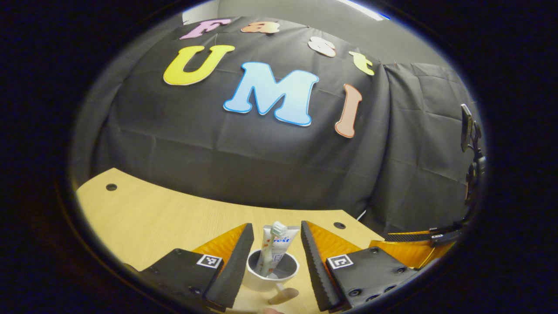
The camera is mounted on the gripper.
Question: What is the distance between the camera and point x=297, y=187?
Answer: It's 0.726 meters away.

Question: Length of the straight line joining point x=365, y=162 and point x=316, y=120?
Answer: Close to 0.461 meters.

Question: Please compute the straight-line distance between point x=297, y=187 and point x=283, y=205.
Answer: The distance is about 0.137 meters.

